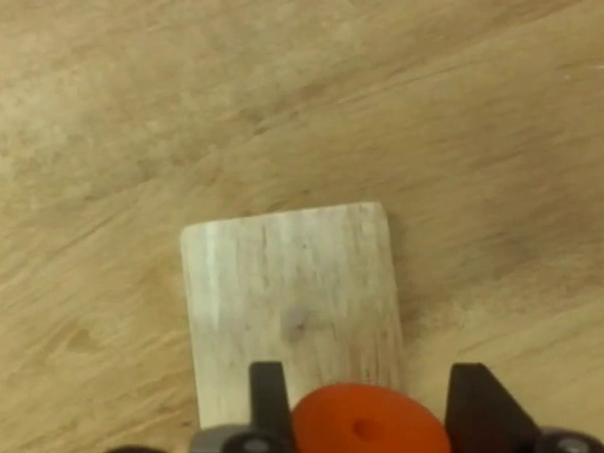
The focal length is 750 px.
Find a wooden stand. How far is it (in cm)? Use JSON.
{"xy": [289, 290], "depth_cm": 19.5}
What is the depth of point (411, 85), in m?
0.207
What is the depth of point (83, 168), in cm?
20.8
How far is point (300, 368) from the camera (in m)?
0.193
